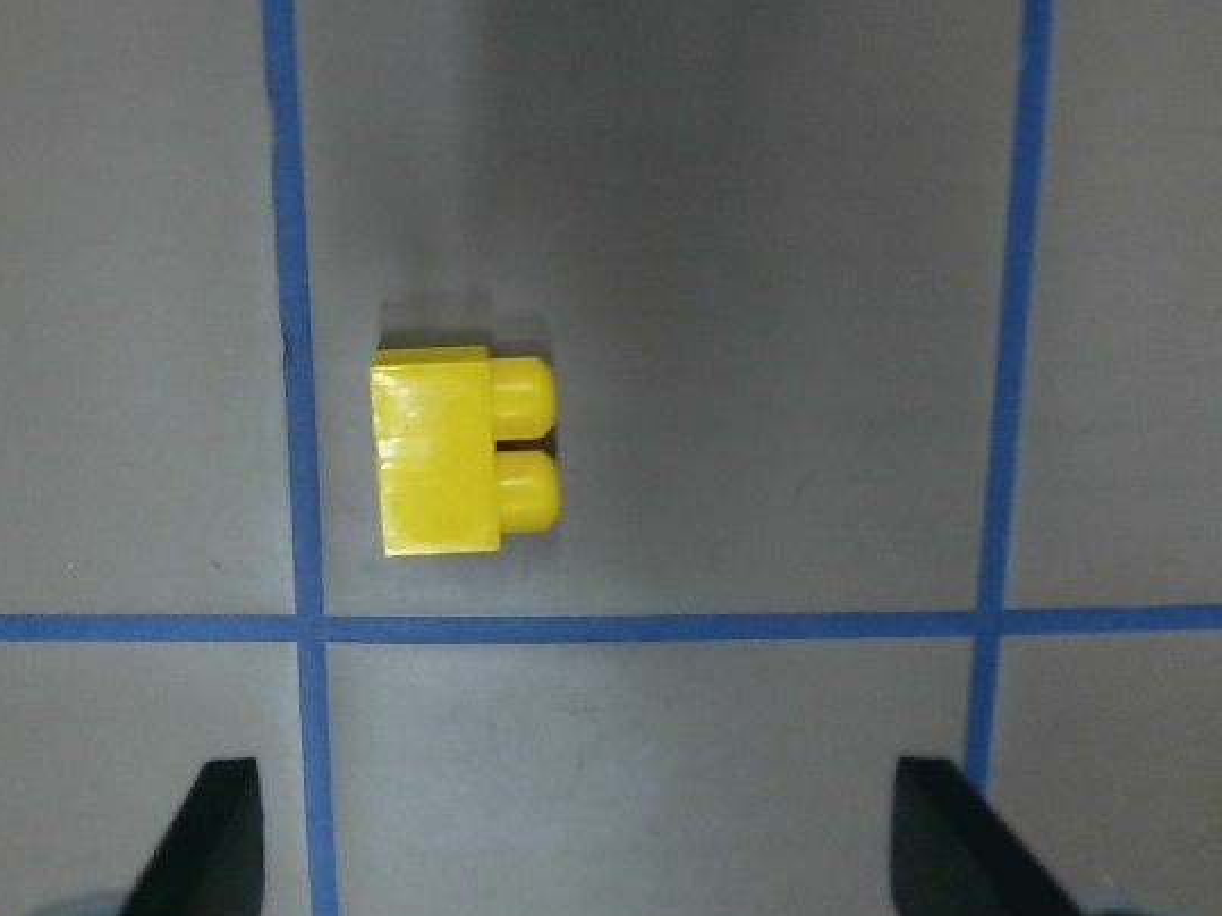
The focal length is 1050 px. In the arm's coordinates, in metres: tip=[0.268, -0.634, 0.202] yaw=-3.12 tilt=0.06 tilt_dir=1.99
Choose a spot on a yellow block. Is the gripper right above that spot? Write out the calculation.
Yellow block: at (443, 402)
Spot straight below the gripper: (531, 489)
Gap right in the image ≈ -0.026 m
Gap up in the image ≈ 0.030 m
Image right, in the arm's axes = (cos(yaw), sin(yaw)) = (cos(-3.12), sin(-3.12)) = (-1.000, -0.022)
Image up, in the arm's axes = (-sin(yaw), cos(yaw)) = (0.022, -1.000)
Move = gap right × image right + gap up × image up = -0.026 × (-1.000, -0.022) + 0.030 × (0.022, -1.000) = (0.027, -0.029) m
Goal = tip + move = (0.268, -0.634) + (0.027, -0.029) = (0.295, -0.663) m
Distance to move = √(0.027² + (-0.029)²) = 0.040 m
Lined up (within 0.02 m)? 0.040 ≥ 0.02, so no
